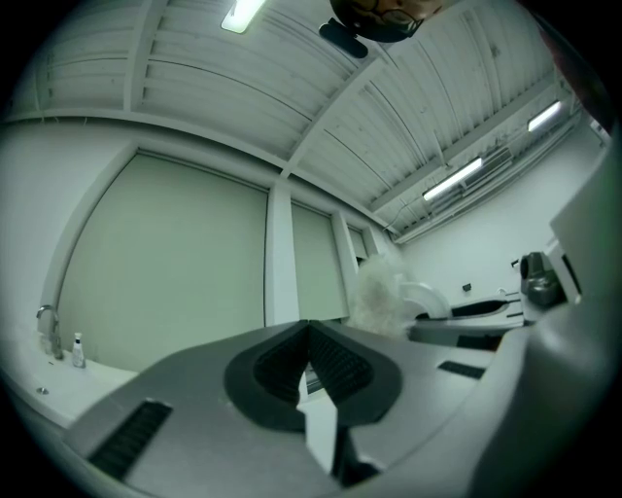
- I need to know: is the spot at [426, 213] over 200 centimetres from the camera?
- yes
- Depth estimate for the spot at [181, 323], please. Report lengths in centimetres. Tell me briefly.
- The spot at [181, 323] sits 72.3 centimetres from the camera.
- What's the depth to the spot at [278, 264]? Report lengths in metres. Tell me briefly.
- The range from the camera to the spot at [278, 264] is 1.201 metres.
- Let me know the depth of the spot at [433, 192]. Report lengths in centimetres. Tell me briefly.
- In this image, the depth of the spot at [433, 192] is roughly 185.6 centimetres.
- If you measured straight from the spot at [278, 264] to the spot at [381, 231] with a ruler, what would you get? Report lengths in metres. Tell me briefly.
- distance from the spot at [278, 264] to the spot at [381, 231] is roughly 2.512 metres
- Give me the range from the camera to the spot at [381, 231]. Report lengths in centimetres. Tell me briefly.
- In camera coordinates, the spot at [381, 231] has a depth of 290.7 centimetres.
